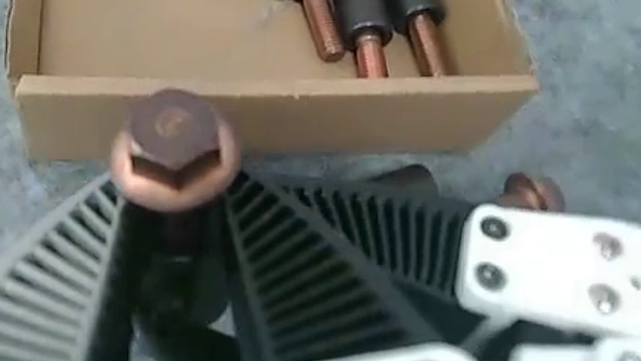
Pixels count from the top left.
width of the bolt (centimetres)? Roughly is fine. Number only.
Answer:
2
Give the depth of the bolt relative to the camera. Report lengths in centimetres. Roughly is fine. Number only.
Answer:
10
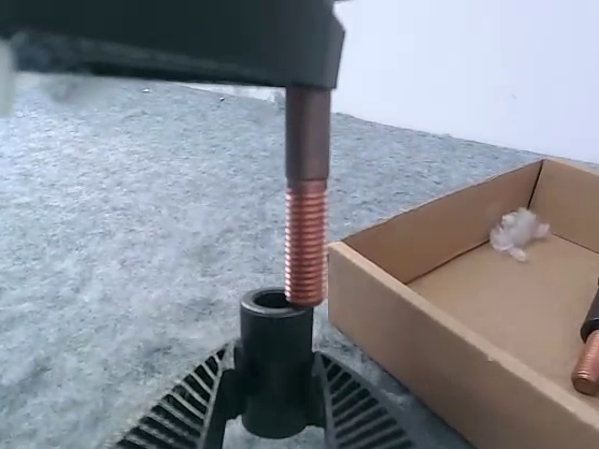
width of the sleeve (centimetres)? Roughly is fine. Number only.
Answer:
2
Give the depth of the sleeve relative to the camera. Report lengths in centimetres. Roughly is fine. Number only.
Answer:
11
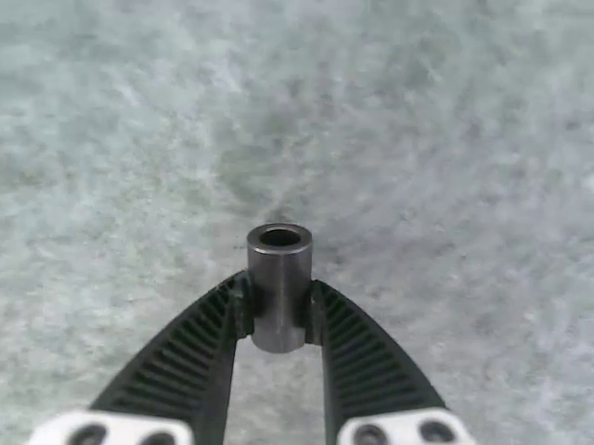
Give the depth of the dark sleeve relative to the camera. Report lengths in centimetres. Roughly is fine. Number only.
Answer:
11
